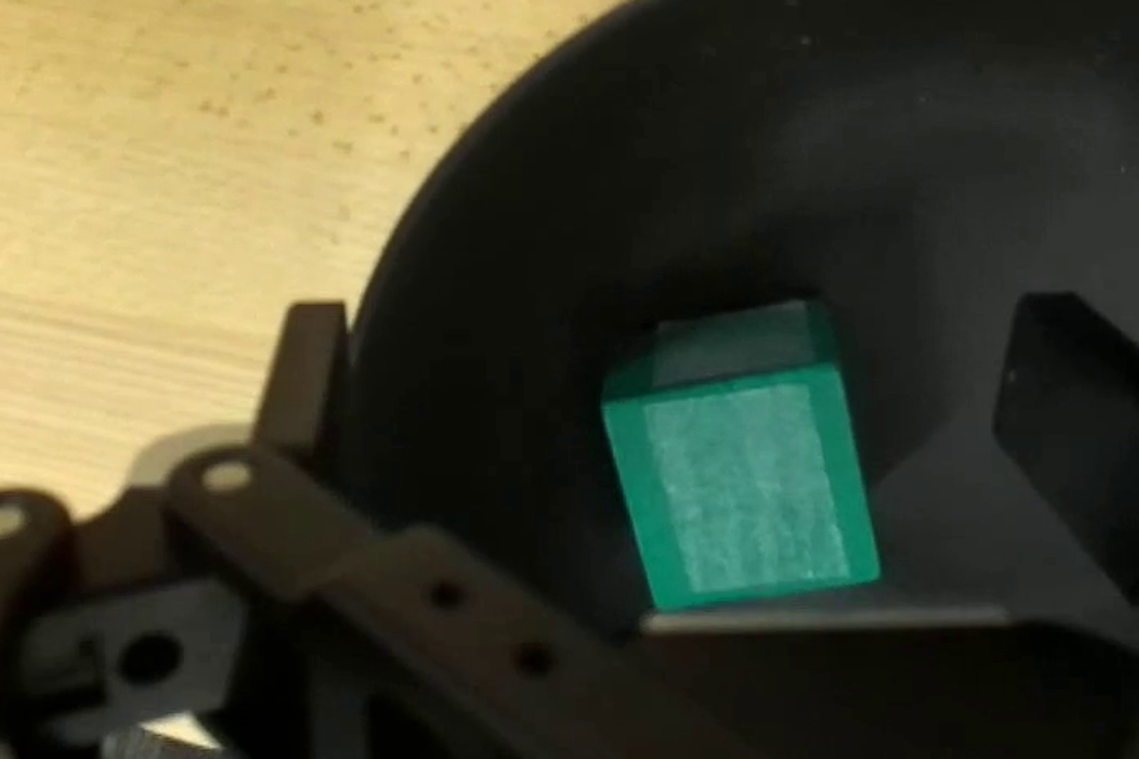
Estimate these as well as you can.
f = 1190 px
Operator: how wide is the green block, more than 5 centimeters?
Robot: no
